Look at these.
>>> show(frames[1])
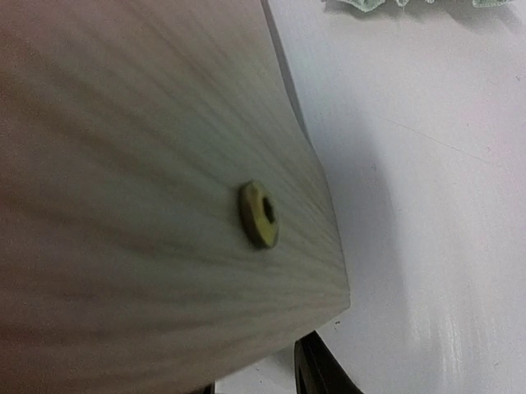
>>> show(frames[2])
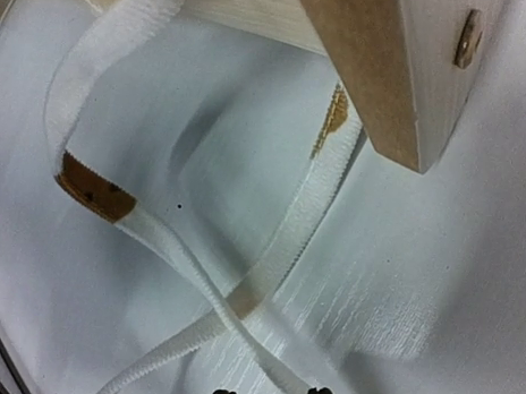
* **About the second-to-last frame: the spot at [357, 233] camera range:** 134 millimetres
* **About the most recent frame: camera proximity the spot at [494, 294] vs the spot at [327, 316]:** the spot at [494, 294]
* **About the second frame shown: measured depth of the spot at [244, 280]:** 130 millimetres
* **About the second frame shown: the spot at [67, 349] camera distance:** 170 millimetres
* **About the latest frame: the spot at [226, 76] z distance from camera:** 154 millimetres
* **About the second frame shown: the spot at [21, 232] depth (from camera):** 213 millimetres
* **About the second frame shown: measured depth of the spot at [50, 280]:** 187 millimetres
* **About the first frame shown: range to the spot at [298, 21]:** 196 millimetres
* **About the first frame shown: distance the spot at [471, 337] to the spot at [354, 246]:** 78 millimetres
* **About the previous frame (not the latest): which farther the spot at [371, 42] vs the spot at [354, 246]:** the spot at [371, 42]
